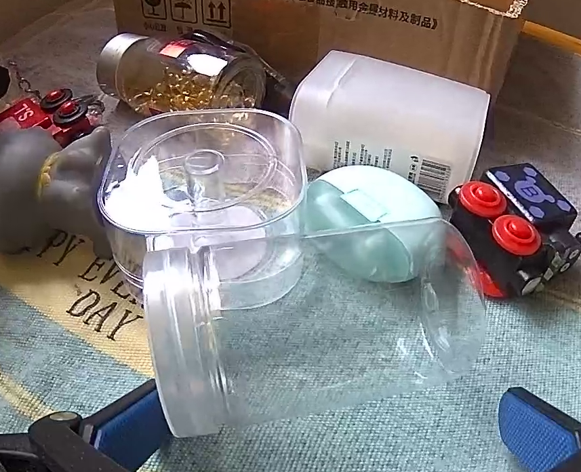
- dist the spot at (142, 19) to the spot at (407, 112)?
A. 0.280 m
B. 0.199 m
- B.
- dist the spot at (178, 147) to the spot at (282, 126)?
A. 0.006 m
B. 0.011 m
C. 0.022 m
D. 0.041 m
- D.
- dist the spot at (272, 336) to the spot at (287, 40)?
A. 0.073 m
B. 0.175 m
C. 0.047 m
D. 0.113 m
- B.
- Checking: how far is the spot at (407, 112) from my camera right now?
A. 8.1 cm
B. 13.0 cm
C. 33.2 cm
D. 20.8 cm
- D.
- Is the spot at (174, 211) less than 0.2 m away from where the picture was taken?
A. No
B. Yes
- B.
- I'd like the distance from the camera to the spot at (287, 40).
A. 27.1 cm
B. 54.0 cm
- A.
